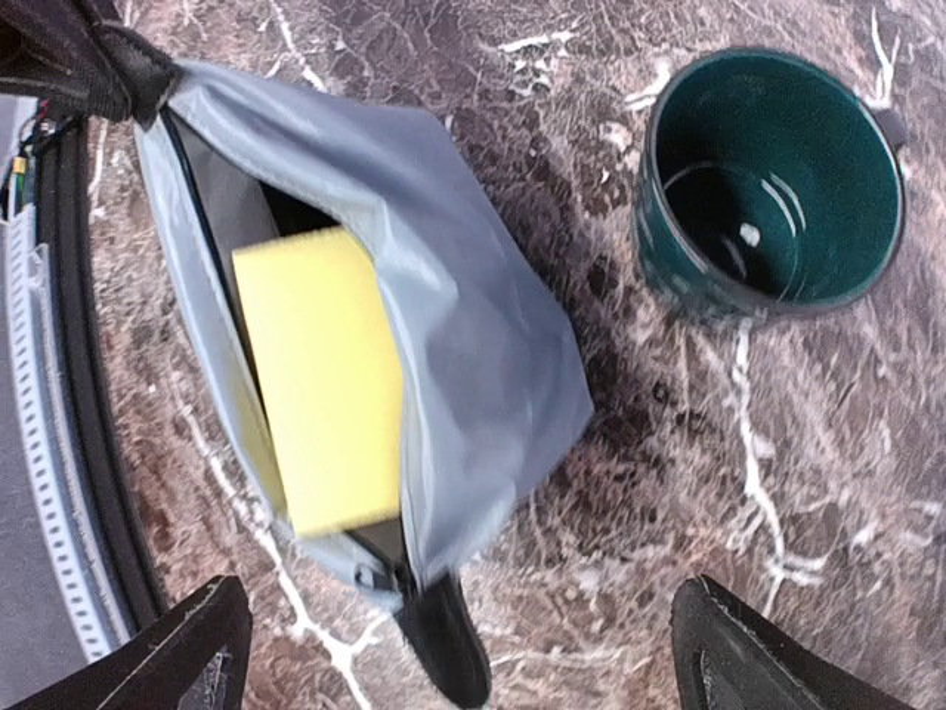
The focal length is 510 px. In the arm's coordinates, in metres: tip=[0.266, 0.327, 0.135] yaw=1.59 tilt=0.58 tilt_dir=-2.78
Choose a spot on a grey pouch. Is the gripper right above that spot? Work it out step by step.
Grey pouch: at (252, 159)
Going straight down, the gripper lands at: (522, 501)
Gap right in the image: about -0.063 m
Gap up in the image: about 0.110 m
Image right, in the arm's axes = (cos(yaw), sin(yaw)) = (cos(1.59), sin(1.59)) = (-0.019, 1.000)
Image up, in the arm's axes = (-sin(yaw), cos(yaw)) = (-1.000, -0.019)
Move = gap right * image right + gap up * image up = -0.063 * (-0.019, 1.000) + 0.110 * (-1.000, -0.019) = (-0.109, -0.065) m
Goal = tip + move = (0.266, 0.327) + (-0.109, -0.065) = (0.157, 0.262) m
Length of the move = sqrt((-0.109)^2 + (-0.065)^2) = 0.127 m
Lined up (within 0.02 m)? 0.127 >= 0.02, so no
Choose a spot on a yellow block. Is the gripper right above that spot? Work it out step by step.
Yellow block: at (330, 373)
Going straight down, the gripper lands at: (522, 501)
Gap right in the image: about -0.044 m
Gap up in the image: about 0.051 m
Image right, in the arm's axes = (cos(yaw), sin(yaw)) = (cos(1.59), sin(1.59)) = (-0.019, 1.000)
Image up, in the arm's axes = (-sin(yaw), cos(yaw)) = (-1.000, -0.019)
Move = gap right * image right + gap up * image up = -0.044 * (-0.019, 1.000) + 0.051 * (-1.000, -0.019) = (-0.050, -0.045) m
Goal = tip + move = (0.266, 0.327) + (-0.050, -0.045) = (0.216, 0.282) m
Length of the move = sqrt((-0.050)^2 + (-0.045)^2) = 0.067 m
Lined up (within 0.02 m)? 0.067 >= 0.02, so no
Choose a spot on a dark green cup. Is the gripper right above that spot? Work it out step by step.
Dark green cup: at (770, 200)
Going straight down, the gripper lands at: (522, 501)
Gap right in the image: about 0.114 m
Gap up in the image: about 0.128 m
Image right, in the arm's axes = (cos(yaw), sin(yaw)) = (cos(1.59), sin(1.59)) = (-0.019, 1.000)
Image up, in the arm's axes = (-sin(yaw), cos(yaw)) = (-1.000, -0.019)
Move = gap right * image right + gap up * image up = 0.114 * (-0.019, 1.000) + 0.128 * (-1.000, -0.019) = (-0.130, 0.112) m
Goal = tip + move = (0.266, 0.327) + (-0.130, 0.112) = (0.136, 0.439) m
Length of the move = sqrt((-0.130)^2 + 0.112^2) = 0.172 m
Lined up (within 0.02 m)? 0.172 >= 0.02, so no
